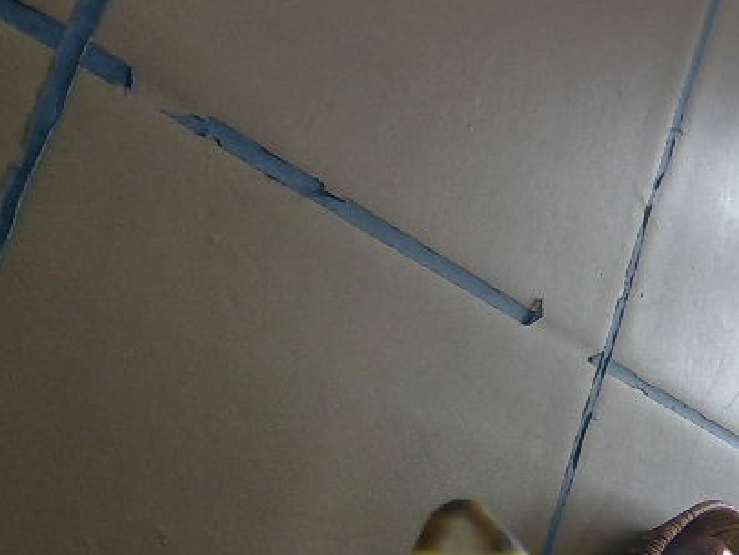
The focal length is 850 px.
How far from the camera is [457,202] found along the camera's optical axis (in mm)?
458

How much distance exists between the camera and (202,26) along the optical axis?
0.349 metres

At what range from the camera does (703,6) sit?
611 mm

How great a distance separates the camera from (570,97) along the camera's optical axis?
0.517 meters

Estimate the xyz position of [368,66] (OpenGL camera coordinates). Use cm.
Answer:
(0.0, 9.9, -40.8)

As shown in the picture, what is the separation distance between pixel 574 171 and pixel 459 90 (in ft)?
0.374

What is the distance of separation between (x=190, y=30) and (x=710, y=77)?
43.4 centimetres

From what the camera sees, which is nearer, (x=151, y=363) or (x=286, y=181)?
(x=151, y=363)

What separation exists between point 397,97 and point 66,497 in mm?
237

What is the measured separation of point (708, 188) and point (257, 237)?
0.414 metres

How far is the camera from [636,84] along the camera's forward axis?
563mm

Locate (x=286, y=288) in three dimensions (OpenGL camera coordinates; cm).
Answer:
(-3.7, -0.5, -38.7)

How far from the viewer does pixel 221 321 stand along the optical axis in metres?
0.364

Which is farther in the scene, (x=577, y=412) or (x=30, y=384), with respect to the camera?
(x=577, y=412)

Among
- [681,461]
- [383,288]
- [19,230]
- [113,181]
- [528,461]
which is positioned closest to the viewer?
[19,230]

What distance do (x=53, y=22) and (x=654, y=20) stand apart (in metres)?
0.407

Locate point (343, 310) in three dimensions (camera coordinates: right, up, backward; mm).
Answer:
(-13, -16, -410)

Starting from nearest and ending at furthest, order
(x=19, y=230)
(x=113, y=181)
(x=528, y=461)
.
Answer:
(x=19, y=230), (x=113, y=181), (x=528, y=461)

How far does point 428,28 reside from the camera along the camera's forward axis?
0.433 metres

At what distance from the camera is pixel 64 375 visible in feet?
1.052

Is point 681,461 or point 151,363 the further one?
point 681,461

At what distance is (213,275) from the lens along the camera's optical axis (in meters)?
0.361

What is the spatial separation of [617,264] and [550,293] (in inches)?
2.98
